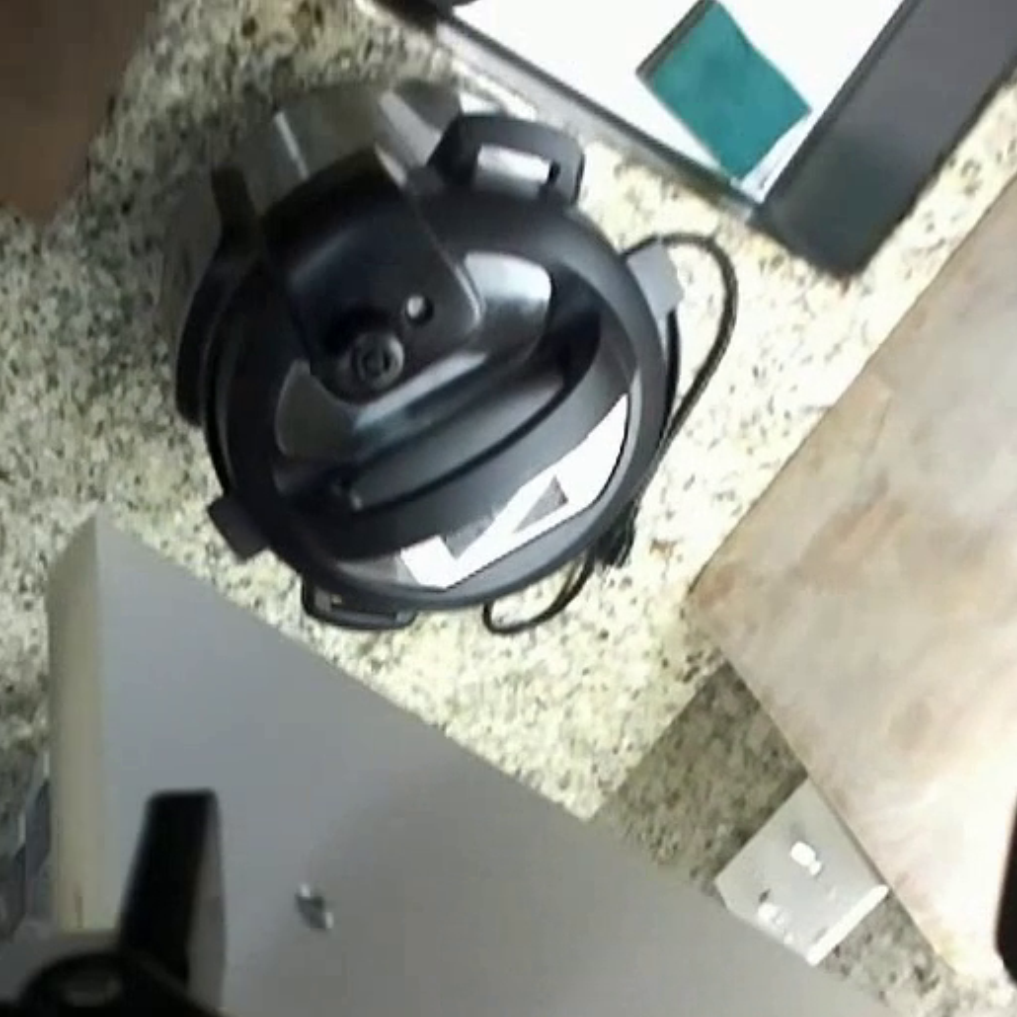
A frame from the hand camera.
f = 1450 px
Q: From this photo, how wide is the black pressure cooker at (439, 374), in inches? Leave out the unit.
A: 9.8
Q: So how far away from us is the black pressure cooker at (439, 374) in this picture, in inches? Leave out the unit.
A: 26.7
